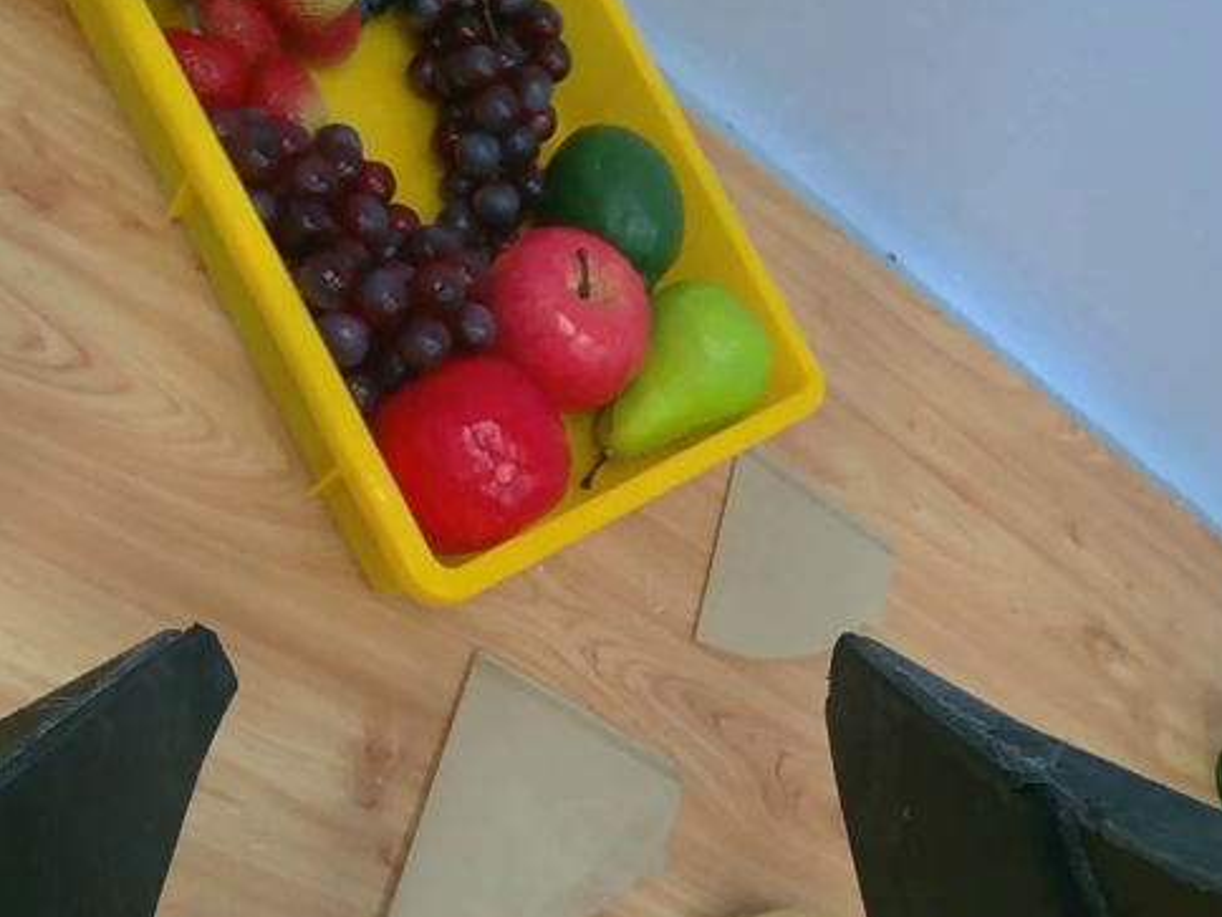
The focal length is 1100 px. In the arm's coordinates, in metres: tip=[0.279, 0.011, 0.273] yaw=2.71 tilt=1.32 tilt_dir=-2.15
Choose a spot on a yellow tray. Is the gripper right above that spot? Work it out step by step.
Yellow tray: pixel (617, 94)
Going straight down, the gripper lands at: (127, 833)
Gap right in the image ≈ 0.170 m
Gap up in the image ≈ 0.350 m
Image right, in the arm's axes = (cos(yaw), sin(yaw)) = (cos(2.71), sin(2.71)) = (-0.908, 0.418)
Image up, in the arm's axes = (-sin(yaw), cos(yaw)) = (-0.418, -0.908)
Move = gap right × image right + gap up × image up = 0.170 × (-0.908, 0.418) + 0.350 × (-0.418, -0.908) = (-0.301, -0.247) m
Goal = tip + move = (0.279, 0.011) + (-0.301, -0.247) = (-0.022, -0.236) m
Distance to move = √((-0.301)² + (-0.247)²) = 0.389 m
Lined up (within 0.02 m)? 0.389 ≥ 0.02, so no
